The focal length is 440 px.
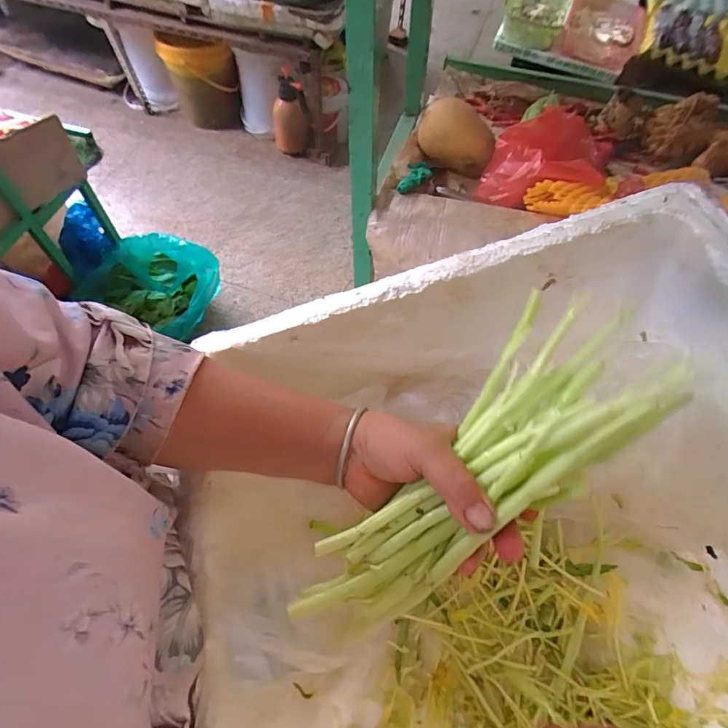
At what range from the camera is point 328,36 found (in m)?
1.449

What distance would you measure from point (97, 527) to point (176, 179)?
1847 mm

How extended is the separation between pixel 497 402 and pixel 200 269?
1254 mm

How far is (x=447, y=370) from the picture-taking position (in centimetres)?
44.3

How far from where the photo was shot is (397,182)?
0.544 meters

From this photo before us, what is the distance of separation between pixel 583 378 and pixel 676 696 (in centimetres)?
29.8

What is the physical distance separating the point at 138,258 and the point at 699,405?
1.444 meters

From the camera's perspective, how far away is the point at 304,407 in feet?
0.995

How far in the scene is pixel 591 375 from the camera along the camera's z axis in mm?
257

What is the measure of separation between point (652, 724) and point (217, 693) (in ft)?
1.044

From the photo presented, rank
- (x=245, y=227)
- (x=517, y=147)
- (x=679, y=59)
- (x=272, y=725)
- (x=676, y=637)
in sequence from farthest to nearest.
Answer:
(x=245, y=227)
(x=679, y=59)
(x=517, y=147)
(x=676, y=637)
(x=272, y=725)

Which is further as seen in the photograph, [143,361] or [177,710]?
[143,361]

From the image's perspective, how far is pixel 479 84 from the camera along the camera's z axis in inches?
29.03

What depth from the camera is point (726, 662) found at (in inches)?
14.01

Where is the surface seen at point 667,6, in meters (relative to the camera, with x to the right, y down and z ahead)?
(0.872, -1.030, 1.269)

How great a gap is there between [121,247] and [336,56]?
1.125 metres

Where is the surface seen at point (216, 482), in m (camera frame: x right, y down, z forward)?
(-0.112, 0.089, 0.333)

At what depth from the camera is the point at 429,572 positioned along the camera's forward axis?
0.859 ft

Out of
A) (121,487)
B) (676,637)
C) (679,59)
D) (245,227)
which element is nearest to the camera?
(121,487)

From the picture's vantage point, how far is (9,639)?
0.493 feet

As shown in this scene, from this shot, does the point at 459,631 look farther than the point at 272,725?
Yes

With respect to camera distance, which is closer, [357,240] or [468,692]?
[468,692]

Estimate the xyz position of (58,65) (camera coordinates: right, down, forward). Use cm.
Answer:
(-134.0, -130.8, 191.4)
